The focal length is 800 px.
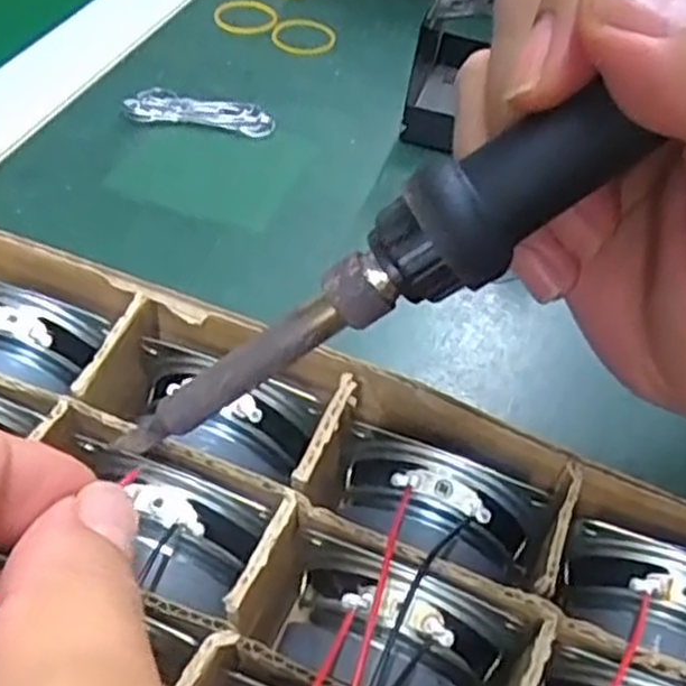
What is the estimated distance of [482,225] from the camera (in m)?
0.131

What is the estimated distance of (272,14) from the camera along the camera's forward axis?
40.6 centimetres

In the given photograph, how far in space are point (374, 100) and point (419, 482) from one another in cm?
23.2

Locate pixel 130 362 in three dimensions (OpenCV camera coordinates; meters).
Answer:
(-0.051, 0.004, 0.199)

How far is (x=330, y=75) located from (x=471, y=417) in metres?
0.241

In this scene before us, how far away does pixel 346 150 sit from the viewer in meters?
0.337

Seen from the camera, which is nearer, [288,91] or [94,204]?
[94,204]

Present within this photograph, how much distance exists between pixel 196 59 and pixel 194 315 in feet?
0.696

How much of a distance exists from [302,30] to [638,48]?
0.316 metres

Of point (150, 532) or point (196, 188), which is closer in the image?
point (150, 532)

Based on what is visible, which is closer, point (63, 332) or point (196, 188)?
point (63, 332)

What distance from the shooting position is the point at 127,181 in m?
0.308

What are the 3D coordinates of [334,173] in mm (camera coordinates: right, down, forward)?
(-3, -69, 322)

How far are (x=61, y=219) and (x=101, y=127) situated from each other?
5.7 cm

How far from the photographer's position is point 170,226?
297 millimetres

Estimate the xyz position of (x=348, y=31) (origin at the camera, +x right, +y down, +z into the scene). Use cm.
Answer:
(0.3, -15.8, 40.1)

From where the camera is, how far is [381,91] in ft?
1.200

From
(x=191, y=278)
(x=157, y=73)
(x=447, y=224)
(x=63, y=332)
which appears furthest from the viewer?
(x=157, y=73)

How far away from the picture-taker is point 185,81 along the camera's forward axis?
1.168 ft

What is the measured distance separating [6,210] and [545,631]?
0.778 feet

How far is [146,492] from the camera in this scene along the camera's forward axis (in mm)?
171

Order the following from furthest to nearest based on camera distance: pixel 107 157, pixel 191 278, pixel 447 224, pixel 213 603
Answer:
pixel 107 157
pixel 191 278
pixel 213 603
pixel 447 224

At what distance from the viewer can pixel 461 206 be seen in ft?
0.430
